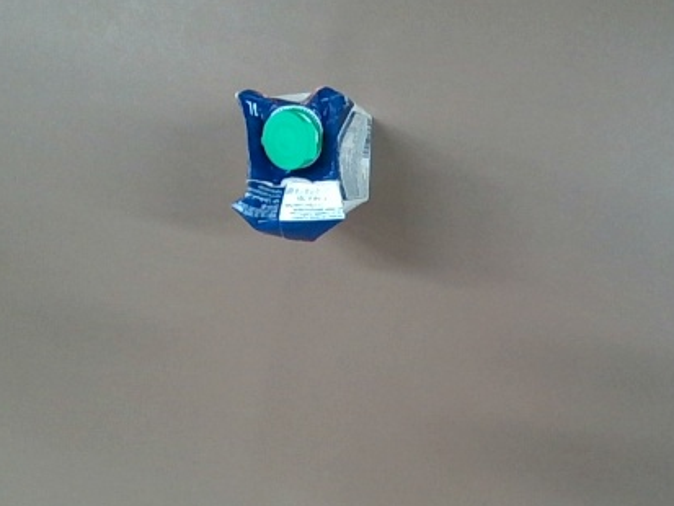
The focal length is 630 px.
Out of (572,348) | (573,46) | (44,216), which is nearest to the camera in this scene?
(573,46)

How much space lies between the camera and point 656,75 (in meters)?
0.499

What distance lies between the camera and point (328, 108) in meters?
0.353

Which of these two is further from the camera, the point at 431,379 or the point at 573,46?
the point at 431,379

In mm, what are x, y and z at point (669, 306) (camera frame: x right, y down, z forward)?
(288, 45, 525)

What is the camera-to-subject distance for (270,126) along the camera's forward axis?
345 millimetres

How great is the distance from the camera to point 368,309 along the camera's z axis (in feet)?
1.825

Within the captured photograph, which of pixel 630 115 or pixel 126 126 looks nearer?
pixel 630 115

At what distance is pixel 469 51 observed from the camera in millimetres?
514

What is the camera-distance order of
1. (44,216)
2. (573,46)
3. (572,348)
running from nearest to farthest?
1. (573,46)
2. (572,348)
3. (44,216)

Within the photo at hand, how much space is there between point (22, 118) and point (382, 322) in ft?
1.164

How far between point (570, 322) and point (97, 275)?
16.63 inches

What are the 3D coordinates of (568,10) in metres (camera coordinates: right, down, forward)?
(0.182, -0.190, 0.501)

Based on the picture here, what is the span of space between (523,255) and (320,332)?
0.189 meters

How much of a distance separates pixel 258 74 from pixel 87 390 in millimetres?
331

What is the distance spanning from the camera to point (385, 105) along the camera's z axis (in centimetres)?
52.8

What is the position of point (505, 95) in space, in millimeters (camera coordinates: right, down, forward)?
(136, -127, 516)

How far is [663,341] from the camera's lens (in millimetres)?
530

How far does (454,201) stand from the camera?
0.533 metres

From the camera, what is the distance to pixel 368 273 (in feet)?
1.809

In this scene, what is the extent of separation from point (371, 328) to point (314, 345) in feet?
0.177

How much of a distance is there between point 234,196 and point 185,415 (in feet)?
0.693

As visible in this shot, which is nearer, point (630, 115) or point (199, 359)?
point (630, 115)
